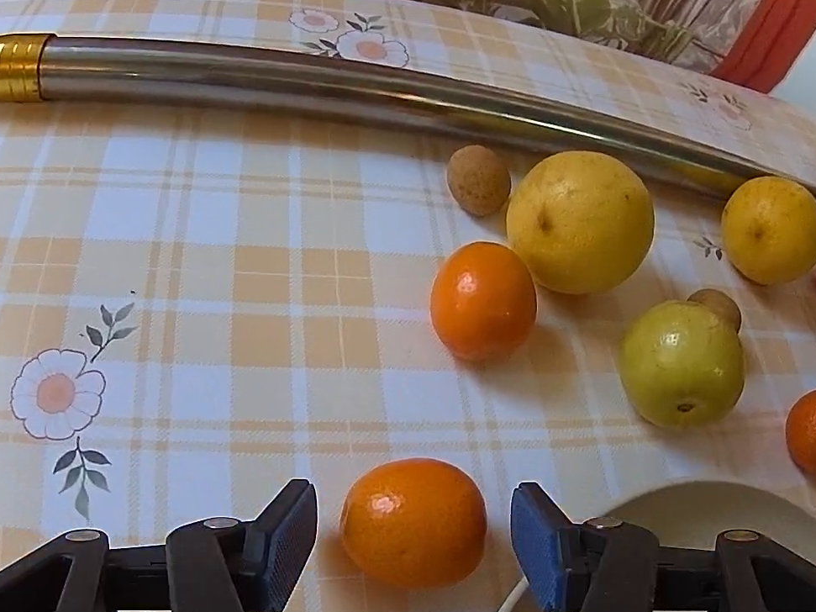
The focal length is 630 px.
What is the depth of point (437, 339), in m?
0.222
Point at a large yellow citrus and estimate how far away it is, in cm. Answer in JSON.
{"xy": [581, 222], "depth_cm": 20.9}
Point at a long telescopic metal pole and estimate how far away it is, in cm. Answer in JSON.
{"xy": [337, 67], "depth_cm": 24.6}
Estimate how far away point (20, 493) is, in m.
0.154
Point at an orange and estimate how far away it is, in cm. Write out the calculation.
Pixel: (413, 520)
Edge pixels: (338, 524), (487, 524)
Size in pixels = 487 − 338 = 149 px
Physical size ≈ 3.9 cm
Depth = focal length × physical size / size in pixels = 630 × 3.9 / 149 = 16.5 cm
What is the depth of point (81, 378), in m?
0.178
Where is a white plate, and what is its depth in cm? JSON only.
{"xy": [715, 509], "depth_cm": 19.0}
